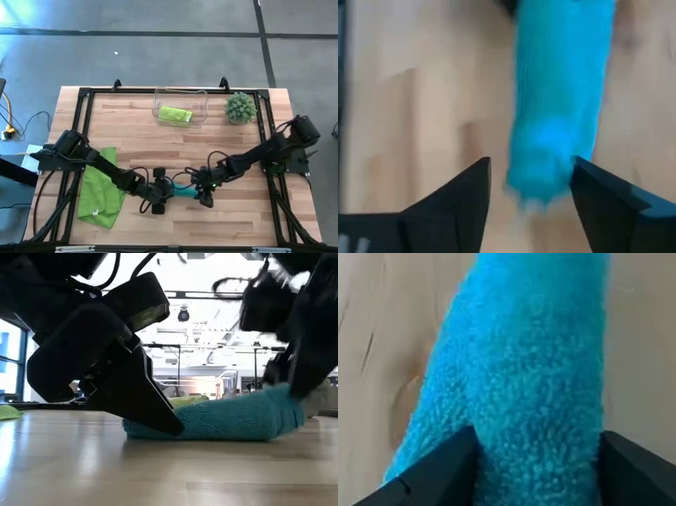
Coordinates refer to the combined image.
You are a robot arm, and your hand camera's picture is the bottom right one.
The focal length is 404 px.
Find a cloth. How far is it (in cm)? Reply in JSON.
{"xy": [530, 390], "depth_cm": 10.2}
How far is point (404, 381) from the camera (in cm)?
12.6
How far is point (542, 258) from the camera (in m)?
0.118
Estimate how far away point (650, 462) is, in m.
0.085
